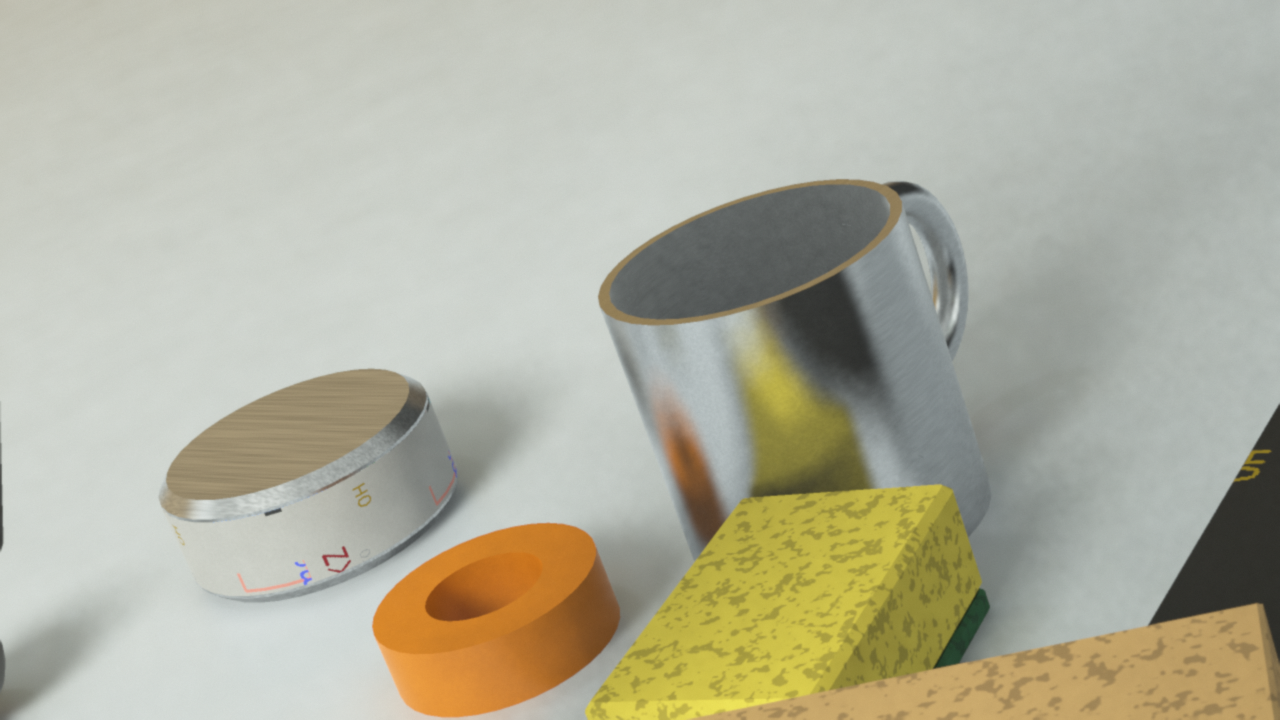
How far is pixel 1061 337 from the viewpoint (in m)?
0.684

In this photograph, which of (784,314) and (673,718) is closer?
(673,718)

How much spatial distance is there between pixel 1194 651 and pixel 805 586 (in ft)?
0.570

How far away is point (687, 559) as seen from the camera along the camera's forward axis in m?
0.637

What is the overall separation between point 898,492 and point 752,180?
354 millimetres

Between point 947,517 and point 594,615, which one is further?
point 594,615

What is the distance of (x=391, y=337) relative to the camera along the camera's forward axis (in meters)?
0.871

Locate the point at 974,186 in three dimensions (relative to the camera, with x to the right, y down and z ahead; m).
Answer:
(0.112, -0.058, 0.814)

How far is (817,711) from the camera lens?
38.2 centimetres

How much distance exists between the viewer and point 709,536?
59.8cm

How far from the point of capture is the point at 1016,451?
0.630 meters

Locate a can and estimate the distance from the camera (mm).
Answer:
[309, 485], 682 mm

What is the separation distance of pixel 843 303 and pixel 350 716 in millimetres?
170

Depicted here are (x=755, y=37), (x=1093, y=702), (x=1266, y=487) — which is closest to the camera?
(x=1093, y=702)

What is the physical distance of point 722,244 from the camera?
63.2 centimetres

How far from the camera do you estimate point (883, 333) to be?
572 millimetres

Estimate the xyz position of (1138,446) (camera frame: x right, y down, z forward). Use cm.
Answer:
(12.6, 2.2, 61.1)

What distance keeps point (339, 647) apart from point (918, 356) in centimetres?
18.5
